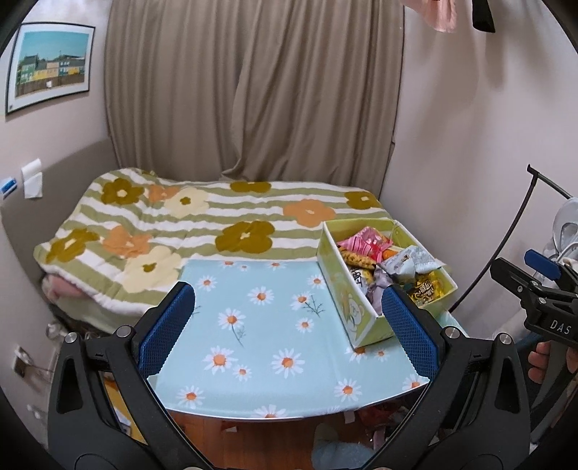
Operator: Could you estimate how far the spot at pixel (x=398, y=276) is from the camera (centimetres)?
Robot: 41.6 cm.
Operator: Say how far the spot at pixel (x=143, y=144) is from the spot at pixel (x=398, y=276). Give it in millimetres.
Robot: 1814 mm.
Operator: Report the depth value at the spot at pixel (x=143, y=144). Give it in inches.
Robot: 54.6 in.
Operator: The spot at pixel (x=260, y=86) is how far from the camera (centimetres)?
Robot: 123.8 cm.
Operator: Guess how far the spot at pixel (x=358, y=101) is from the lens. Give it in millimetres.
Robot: 1359 mm.
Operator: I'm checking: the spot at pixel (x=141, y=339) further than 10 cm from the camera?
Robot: No.
